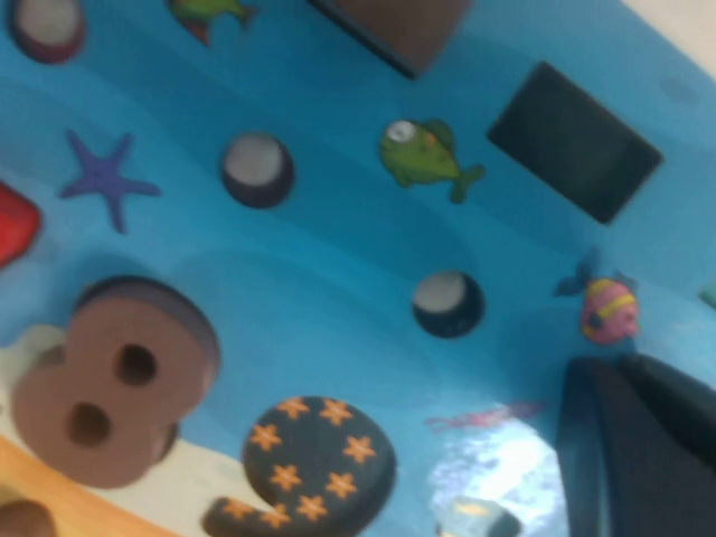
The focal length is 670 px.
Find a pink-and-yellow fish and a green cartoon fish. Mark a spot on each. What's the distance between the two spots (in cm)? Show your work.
Pink-and-yellow fish: at (610, 312), depth ≈ 12.6 cm
Green cartoon fish: at (416, 150), depth ≈ 11.9 cm
Offset across the image ≈ 4.7 cm
Depth offset = 12.6 - 11.9 = 0.7 cm
Distance = √(offset across the image² + depth offset²) = √(4.7² + 0.7²) = 4.8 cm
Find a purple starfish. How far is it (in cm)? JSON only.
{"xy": [101, 178], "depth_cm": 12.3}
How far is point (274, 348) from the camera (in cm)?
13.2
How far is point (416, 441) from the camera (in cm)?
13.7
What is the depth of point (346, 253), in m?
0.12
